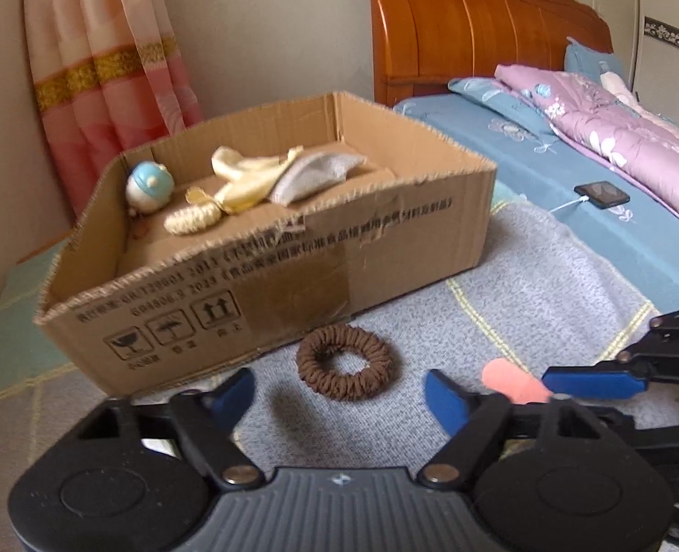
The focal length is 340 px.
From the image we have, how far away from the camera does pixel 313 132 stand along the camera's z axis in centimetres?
36.6

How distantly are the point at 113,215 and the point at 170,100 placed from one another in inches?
19.50

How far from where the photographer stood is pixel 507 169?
0.662 metres

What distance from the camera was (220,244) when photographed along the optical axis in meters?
0.133

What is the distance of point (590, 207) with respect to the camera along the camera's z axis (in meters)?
0.500

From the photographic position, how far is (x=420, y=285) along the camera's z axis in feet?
0.677

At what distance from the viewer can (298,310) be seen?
175 millimetres

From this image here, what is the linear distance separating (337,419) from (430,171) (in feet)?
0.590

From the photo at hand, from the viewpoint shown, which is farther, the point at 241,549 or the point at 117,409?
the point at 117,409

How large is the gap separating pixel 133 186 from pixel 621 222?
0.739 meters

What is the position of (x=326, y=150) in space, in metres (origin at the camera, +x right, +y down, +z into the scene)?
(-0.014, -0.141, 0.366)

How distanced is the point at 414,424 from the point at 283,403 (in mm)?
67

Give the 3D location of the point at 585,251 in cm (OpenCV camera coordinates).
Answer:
(20.4, -2.3, 22.9)

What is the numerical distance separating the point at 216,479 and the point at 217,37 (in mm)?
1125

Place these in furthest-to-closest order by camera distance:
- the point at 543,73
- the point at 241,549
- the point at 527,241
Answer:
the point at 543,73 → the point at 527,241 → the point at 241,549

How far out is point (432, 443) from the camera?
143 mm

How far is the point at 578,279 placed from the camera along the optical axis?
8.23 inches

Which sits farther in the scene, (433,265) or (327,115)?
(327,115)

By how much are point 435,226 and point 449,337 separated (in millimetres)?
64

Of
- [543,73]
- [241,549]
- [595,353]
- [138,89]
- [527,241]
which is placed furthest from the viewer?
[543,73]

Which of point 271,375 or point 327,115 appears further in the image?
point 327,115

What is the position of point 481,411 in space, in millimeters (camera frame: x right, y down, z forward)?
(40, 38, 85)

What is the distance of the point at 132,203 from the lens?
0.271 meters
